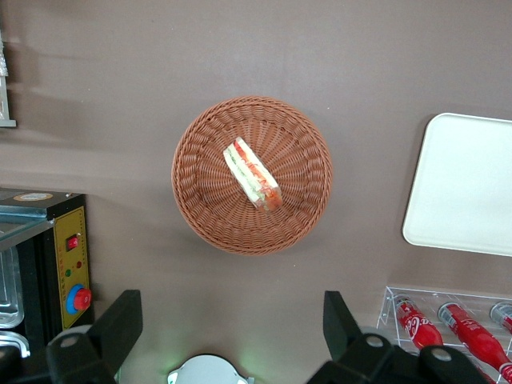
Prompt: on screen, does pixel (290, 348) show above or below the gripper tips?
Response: below

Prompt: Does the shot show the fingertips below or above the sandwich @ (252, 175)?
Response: below

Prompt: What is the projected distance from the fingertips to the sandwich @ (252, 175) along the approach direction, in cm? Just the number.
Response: 36

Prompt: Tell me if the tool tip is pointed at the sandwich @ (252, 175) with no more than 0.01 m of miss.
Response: no

